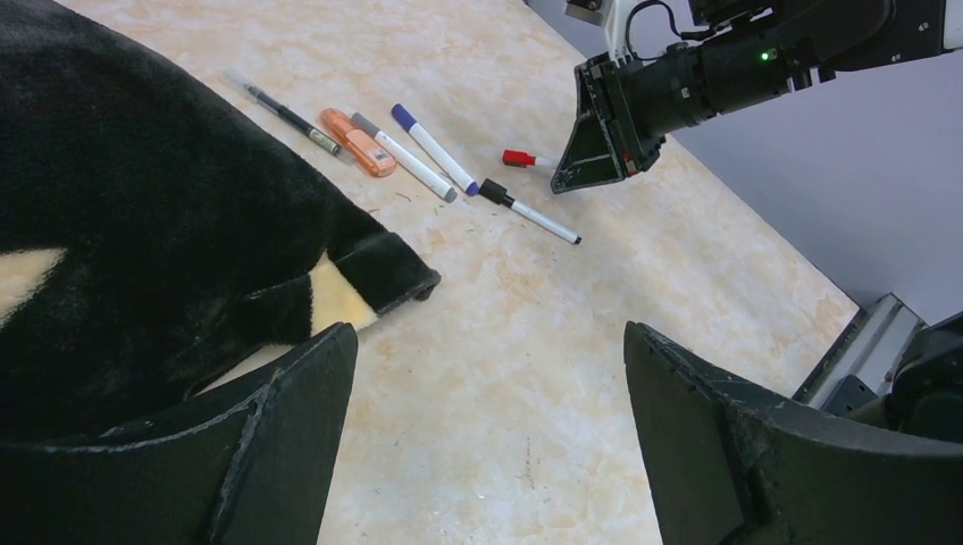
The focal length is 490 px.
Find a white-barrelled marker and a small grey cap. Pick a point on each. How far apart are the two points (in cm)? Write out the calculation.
White-barrelled marker: pixel (416, 167), depth ≈ 43.2 cm
Small grey cap: pixel (359, 119), depth ≈ 44.2 cm
Offset across the image ≈ 7.0 cm
Depth offset = 44.2 - 43.2 = 1.0 cm
Distance = √(offset across the image² + depth offset²) = √(7.0² + 1.0²) = 7.1 cm
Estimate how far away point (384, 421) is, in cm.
29.5
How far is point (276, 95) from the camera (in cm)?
43.9
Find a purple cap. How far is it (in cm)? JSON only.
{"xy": [405, 119], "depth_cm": 47.1}
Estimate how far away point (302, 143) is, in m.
0.414
